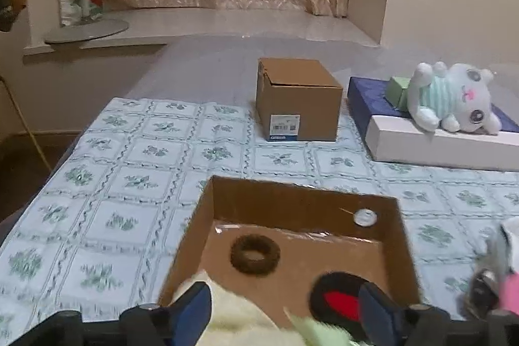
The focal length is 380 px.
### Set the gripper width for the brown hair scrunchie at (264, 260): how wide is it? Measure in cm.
roughly 5.1 cm

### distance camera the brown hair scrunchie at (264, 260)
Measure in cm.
roughly 38.5 cm

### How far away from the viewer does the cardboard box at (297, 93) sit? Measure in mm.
roughly 588 mm

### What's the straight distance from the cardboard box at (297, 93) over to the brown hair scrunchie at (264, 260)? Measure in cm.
roughly 31.0 cm

